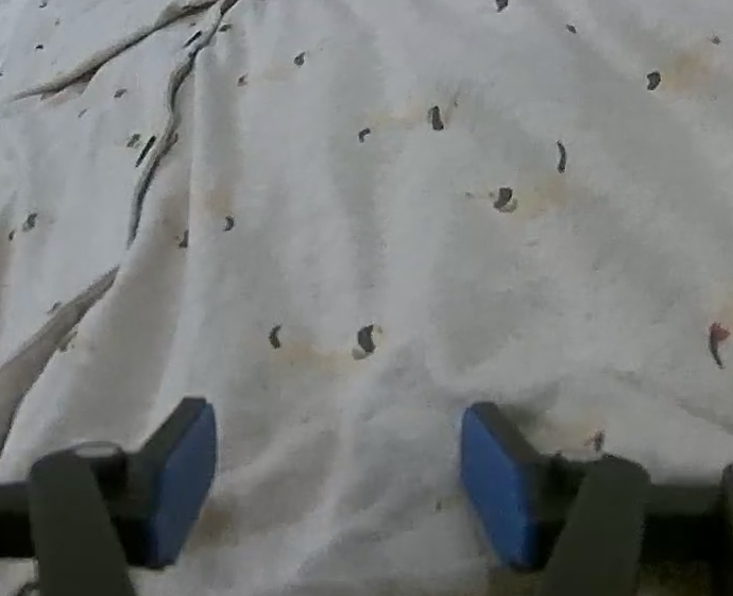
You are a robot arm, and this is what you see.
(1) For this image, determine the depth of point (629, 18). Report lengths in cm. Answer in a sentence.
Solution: The depth is 20.3 cm.
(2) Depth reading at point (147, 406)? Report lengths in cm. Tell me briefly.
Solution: About 19.8 cm.
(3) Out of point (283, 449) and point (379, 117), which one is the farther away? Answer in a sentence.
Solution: I'd go with point (379, 117).
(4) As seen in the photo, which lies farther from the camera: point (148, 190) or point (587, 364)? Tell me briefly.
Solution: Point (148, 190), I'd say.
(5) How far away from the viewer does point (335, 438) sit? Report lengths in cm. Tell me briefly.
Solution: Estimated at 16.4 cm.
